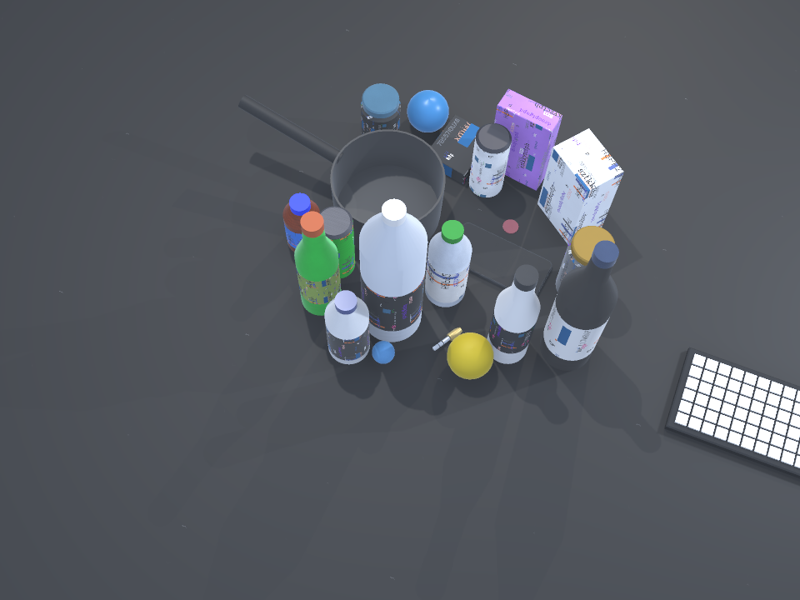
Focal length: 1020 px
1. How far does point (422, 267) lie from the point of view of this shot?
1.33m.
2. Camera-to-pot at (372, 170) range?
1.62m.
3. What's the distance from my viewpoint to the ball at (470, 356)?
1.42m.
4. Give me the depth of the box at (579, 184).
1.44m.
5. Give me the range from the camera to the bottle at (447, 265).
1.41m.
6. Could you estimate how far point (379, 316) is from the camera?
1.42m.
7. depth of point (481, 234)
1.57m.
